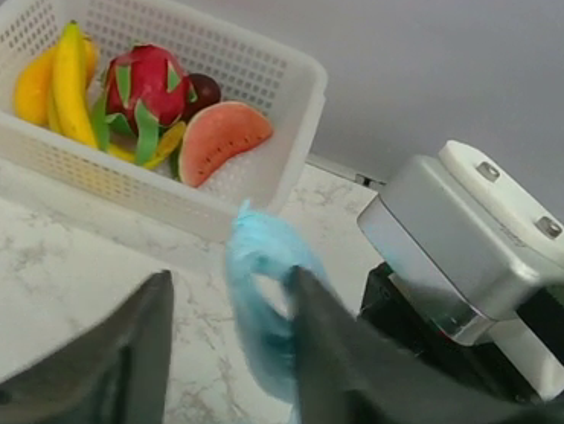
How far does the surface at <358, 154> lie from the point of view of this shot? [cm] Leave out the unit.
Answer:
79
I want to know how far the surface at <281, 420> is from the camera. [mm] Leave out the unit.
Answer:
540
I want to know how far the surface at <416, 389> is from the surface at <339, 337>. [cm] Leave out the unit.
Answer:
2
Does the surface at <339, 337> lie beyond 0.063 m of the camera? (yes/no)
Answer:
yes
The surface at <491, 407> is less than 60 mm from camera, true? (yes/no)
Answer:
no
